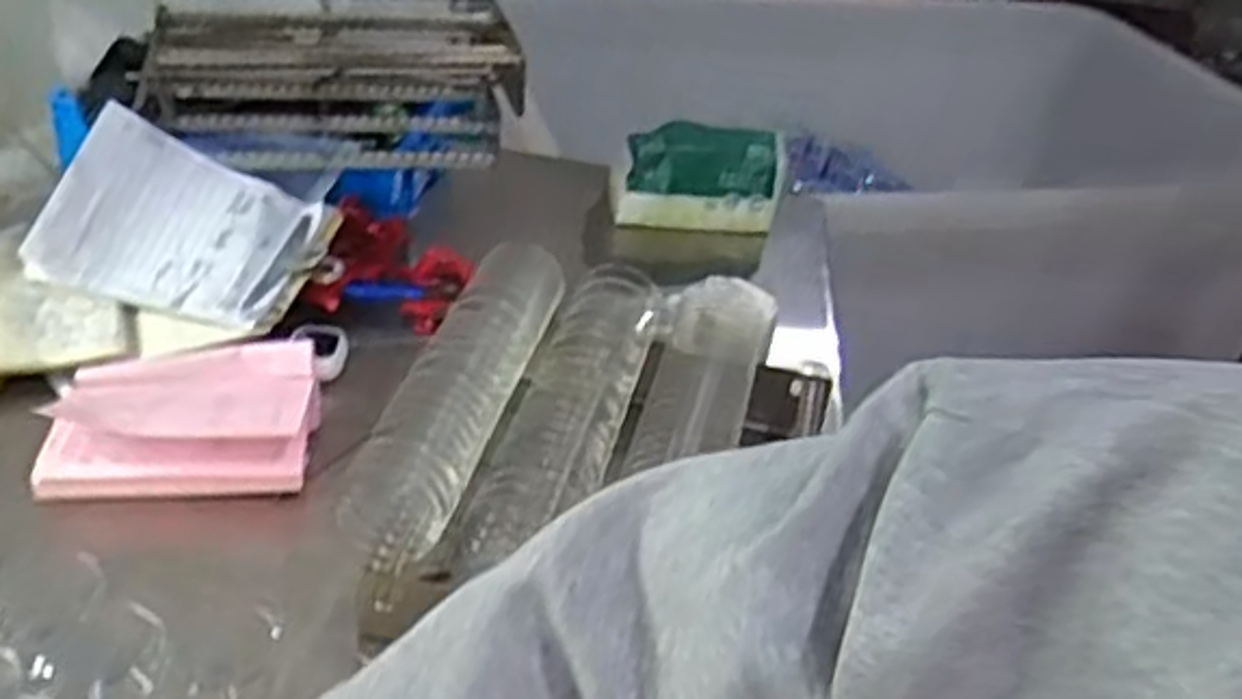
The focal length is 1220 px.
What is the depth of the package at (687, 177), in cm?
126.0
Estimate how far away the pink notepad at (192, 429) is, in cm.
87.6
